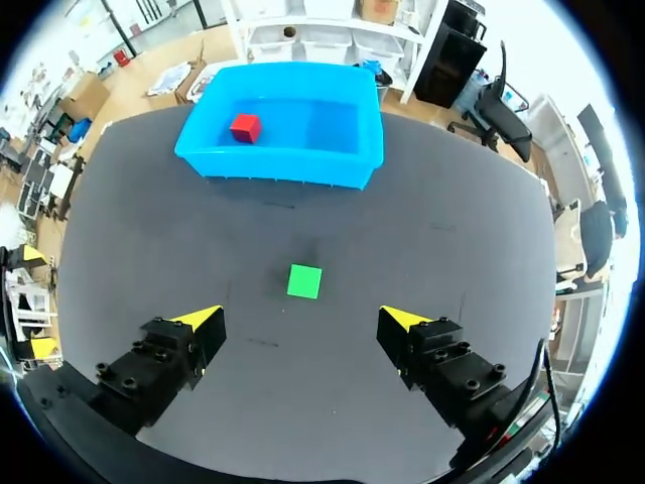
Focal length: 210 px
Prompt: In screen terms, is the red cube at pixel [244, 127] up or down from the green cube at pixel [304, 281]?
A: up
B: down
Response: A

Prompt: At a 1cm opening, is the green cube at pixel [304, 281] narrow enough for the gripper fingers?
A: Yes
B: No
Response: B

Prompt: To head to the blue plastic box at pixel [283, 166], should the green cube at pixel [304, 281] move down or up in the image?
A: down
B: up
Response: B

